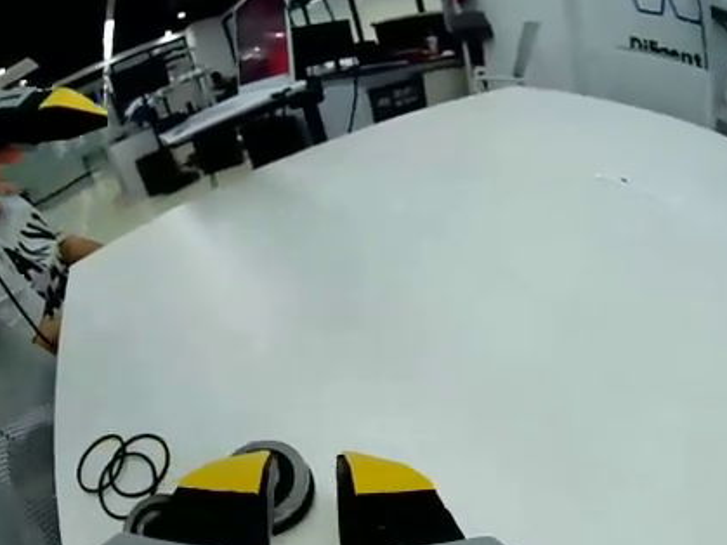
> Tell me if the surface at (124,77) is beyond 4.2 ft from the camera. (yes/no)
Yes
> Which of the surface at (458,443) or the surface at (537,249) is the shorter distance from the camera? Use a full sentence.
Between the surface at (458,443) and the surface at (537,249), the one more in the foreground is the surface at (458,443).
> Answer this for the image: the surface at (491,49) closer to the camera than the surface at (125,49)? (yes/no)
Yes
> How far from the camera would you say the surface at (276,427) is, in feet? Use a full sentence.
The surface at (276,427) lies at roughly 0.6 ft from the camera.
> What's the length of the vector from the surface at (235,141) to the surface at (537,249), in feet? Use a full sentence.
The actual distance between the surface at (235,141) and the surface at (537,249) is close to 10.2 ft.
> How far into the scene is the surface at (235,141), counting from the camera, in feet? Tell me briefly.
The depth of the surface at (235,141) is 9.5 ft.
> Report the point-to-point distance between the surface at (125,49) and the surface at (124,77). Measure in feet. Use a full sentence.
The Euclidean distance from the surface at (125,49) to the surface at (124,77) measures 6.3 ft.
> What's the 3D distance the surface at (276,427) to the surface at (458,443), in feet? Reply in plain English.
Straight-line distance, the surface at (276,427) to the surface at (458,443): 0.3 ft.
